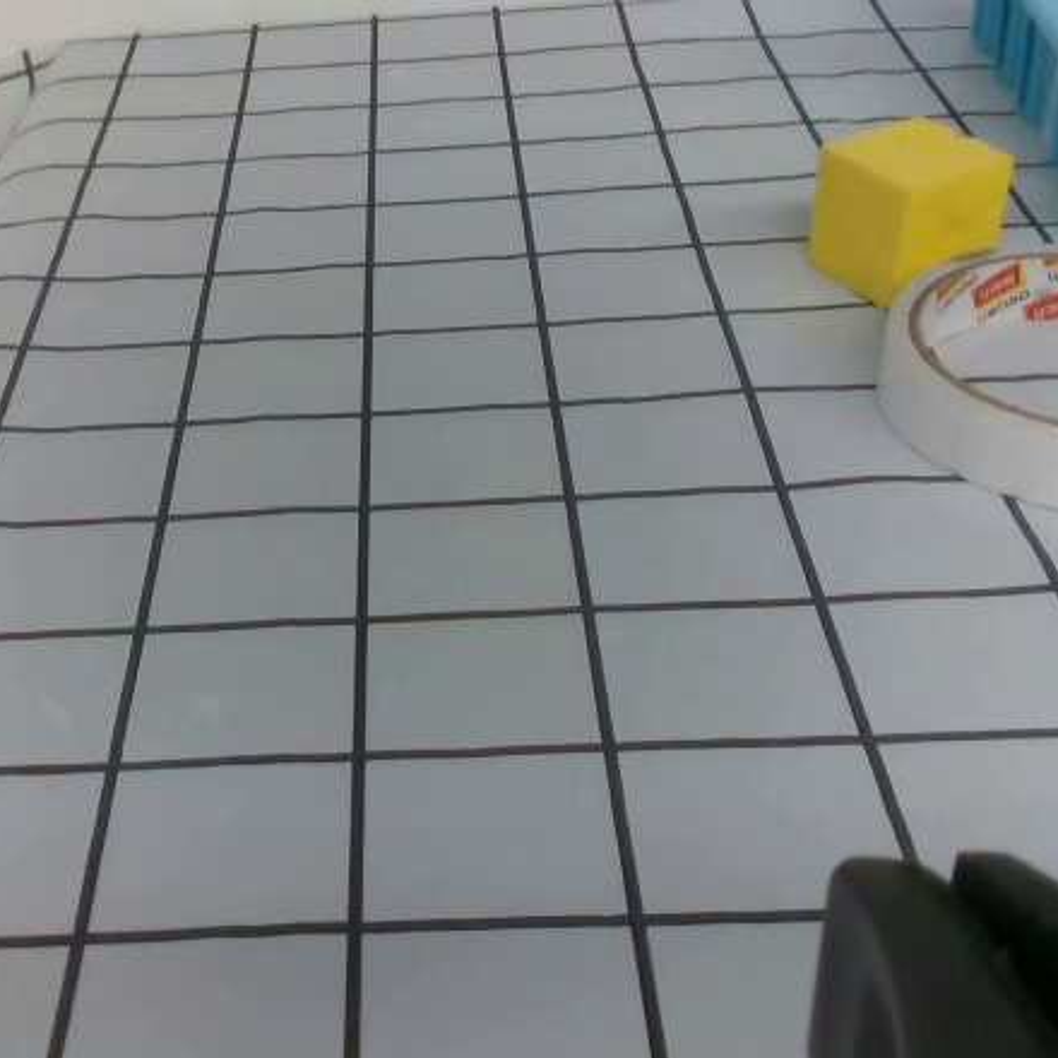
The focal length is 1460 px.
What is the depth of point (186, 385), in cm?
40.4
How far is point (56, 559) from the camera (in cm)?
34.7
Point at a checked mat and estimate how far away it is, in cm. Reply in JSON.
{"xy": [323, 674], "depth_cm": 31.0}
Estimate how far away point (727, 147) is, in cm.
49.8
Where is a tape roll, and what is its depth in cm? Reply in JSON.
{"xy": [984, 424], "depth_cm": 33.8}
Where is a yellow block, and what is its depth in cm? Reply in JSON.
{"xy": [907, 207], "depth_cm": 38.6}
